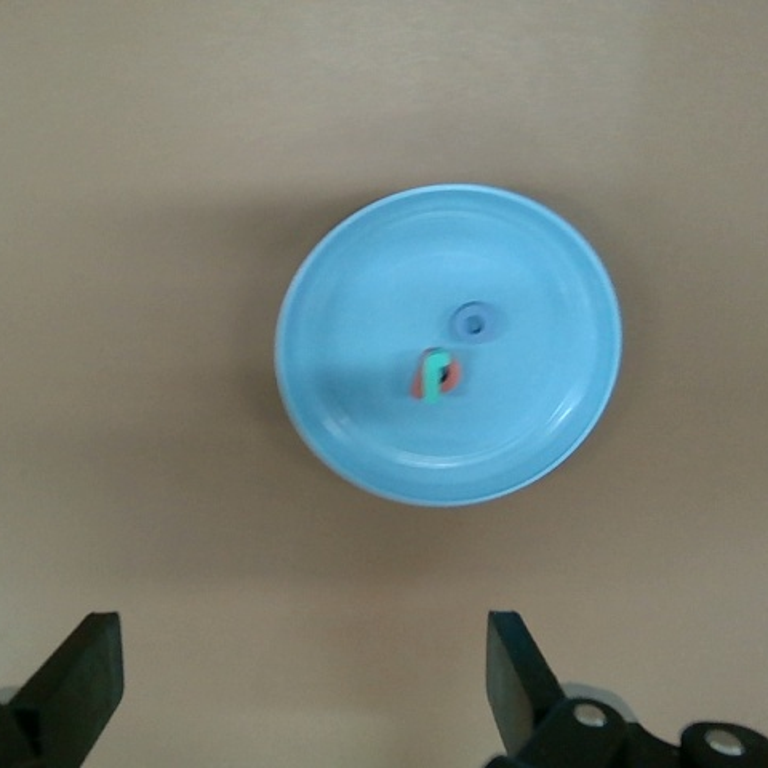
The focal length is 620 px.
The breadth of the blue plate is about 7.7 in.
